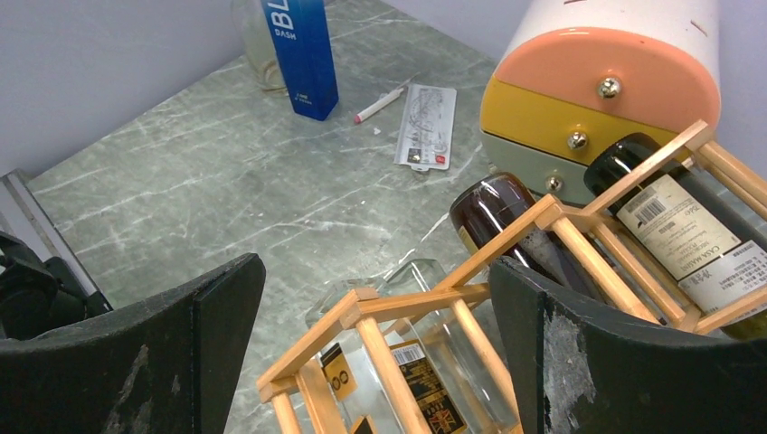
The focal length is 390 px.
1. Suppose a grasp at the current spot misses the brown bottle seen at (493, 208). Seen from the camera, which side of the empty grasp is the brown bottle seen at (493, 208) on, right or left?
Right
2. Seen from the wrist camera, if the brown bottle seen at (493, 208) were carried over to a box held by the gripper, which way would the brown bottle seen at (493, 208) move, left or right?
Left
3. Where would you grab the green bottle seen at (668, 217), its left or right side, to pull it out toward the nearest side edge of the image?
Right
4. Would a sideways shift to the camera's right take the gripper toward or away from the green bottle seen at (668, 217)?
Toward
